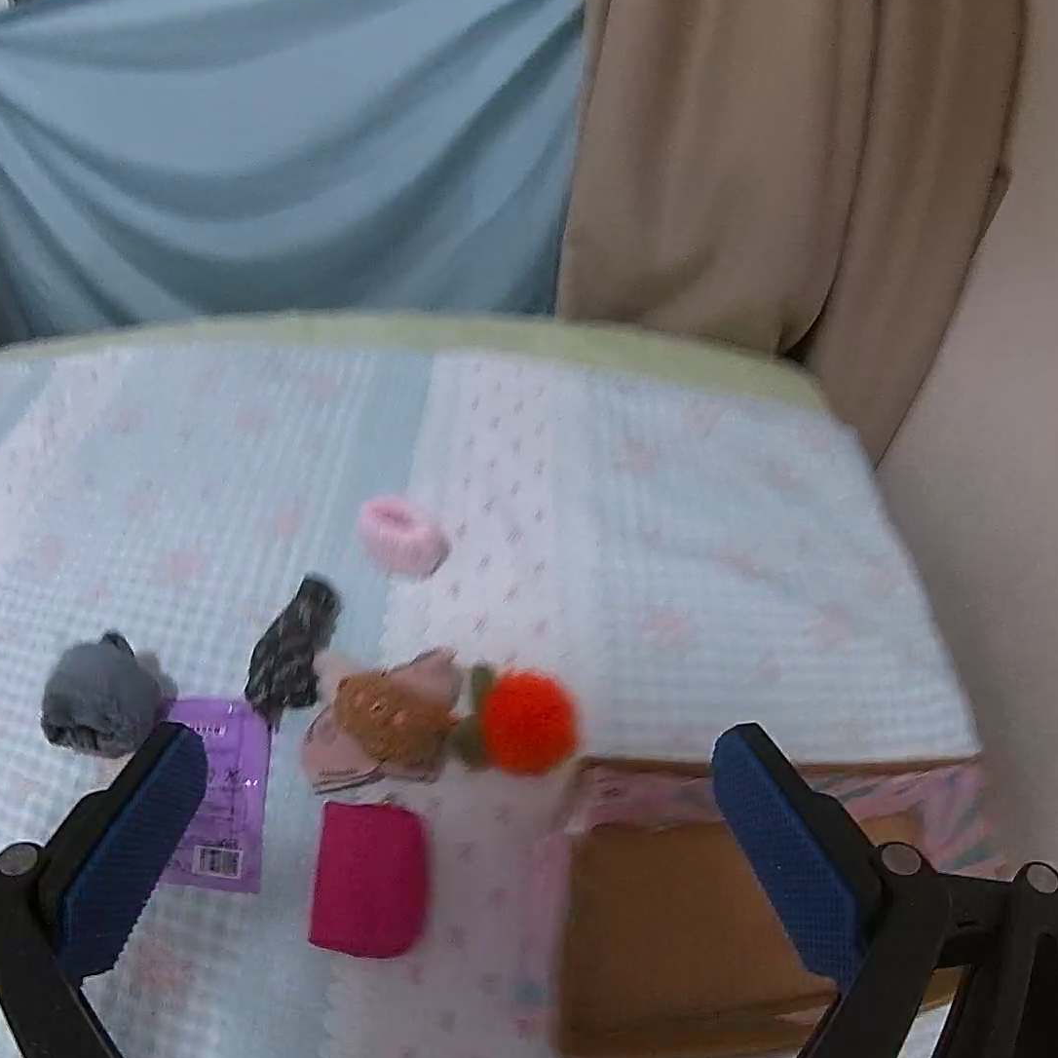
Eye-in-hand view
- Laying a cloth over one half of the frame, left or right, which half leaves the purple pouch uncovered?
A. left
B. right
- B. right
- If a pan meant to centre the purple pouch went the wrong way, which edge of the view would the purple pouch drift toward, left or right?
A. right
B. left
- B. left
